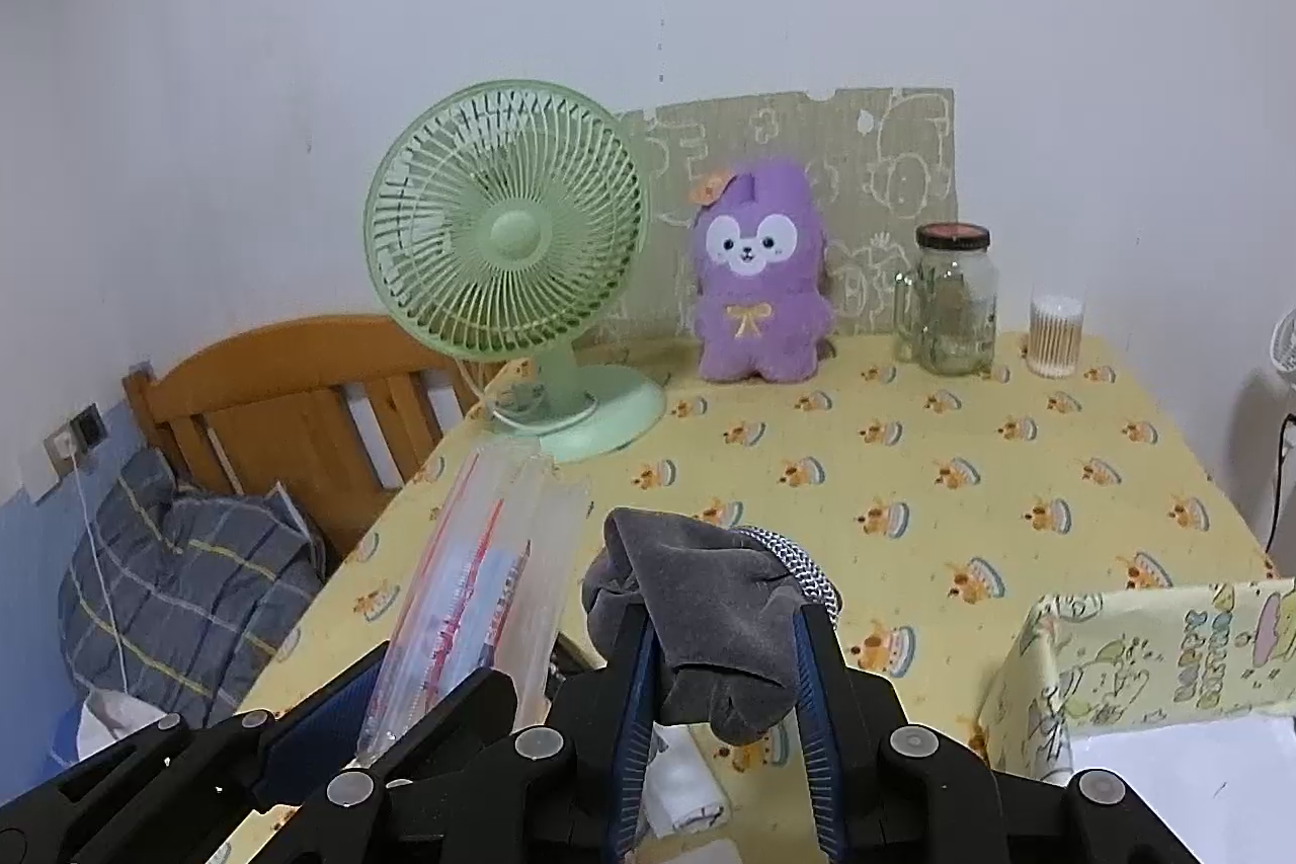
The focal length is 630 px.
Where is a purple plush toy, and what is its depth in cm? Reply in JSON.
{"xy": [757, 289], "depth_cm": 57.6}
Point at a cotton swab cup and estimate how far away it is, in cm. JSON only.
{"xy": [1054, 335], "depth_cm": 54.0}
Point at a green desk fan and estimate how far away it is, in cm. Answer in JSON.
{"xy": [516, 258], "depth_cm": 40.2}
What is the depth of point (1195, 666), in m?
0.20
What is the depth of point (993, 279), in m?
0.53
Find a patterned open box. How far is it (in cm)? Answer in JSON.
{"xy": [1224, 653], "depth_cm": 19.5}
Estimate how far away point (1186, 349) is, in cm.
62.8
